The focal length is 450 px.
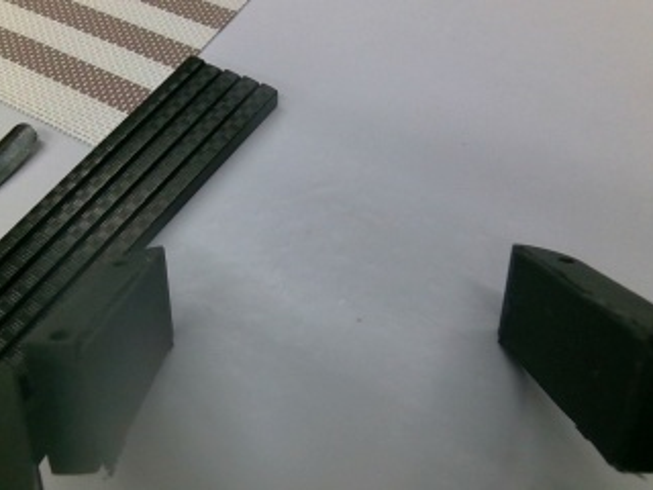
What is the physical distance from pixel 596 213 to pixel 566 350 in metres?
0.064

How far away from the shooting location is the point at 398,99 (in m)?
0.138

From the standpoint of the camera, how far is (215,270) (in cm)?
10.8

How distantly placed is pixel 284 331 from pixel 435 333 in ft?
0.114

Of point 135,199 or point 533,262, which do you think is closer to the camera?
point 533,262

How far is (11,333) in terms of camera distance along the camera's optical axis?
0.095 meters

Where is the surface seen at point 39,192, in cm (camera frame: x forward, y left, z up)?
(11.6, 7.9, 1.4)

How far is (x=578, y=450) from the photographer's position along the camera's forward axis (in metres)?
0.094

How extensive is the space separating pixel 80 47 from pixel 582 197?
162 millimetres

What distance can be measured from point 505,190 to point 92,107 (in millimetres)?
123

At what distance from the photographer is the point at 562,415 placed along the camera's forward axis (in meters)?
0.097

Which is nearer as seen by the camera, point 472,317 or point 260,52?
point 472,317

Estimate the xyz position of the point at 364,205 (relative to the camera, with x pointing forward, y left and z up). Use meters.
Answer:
(0.120, -0.010, 0.011)

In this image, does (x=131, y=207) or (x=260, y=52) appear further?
(x=260, y=52)

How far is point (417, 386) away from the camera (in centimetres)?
9.8

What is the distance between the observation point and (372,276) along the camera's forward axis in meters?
0.110

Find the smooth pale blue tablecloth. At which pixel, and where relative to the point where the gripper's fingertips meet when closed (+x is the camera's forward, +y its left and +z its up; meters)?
(425, 154), offset (0.016, -0.027, 0.032)

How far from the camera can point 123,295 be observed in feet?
0.223
